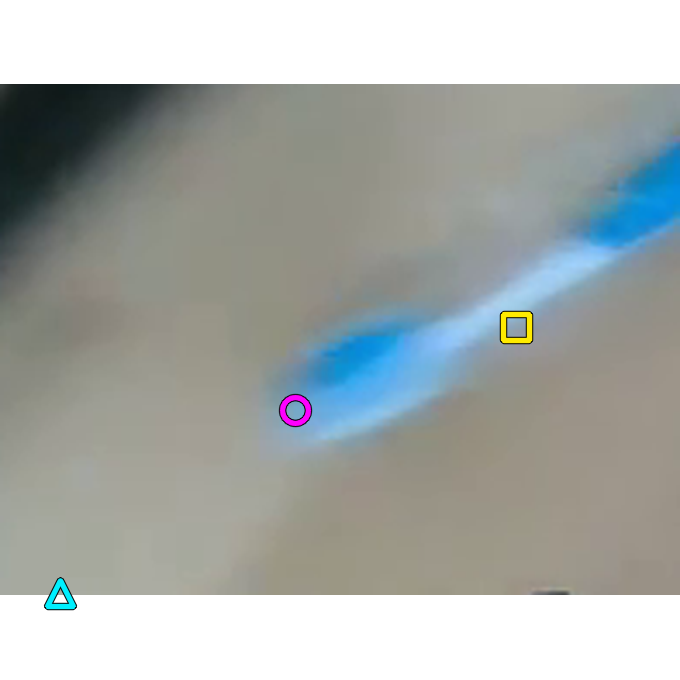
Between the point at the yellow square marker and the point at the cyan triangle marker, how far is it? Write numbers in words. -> Ten centimetres
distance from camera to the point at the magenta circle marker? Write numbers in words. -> Twenty-one centimetres
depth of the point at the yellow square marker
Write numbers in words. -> Twenty-one centimetres
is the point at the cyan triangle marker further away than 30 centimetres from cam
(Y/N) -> N
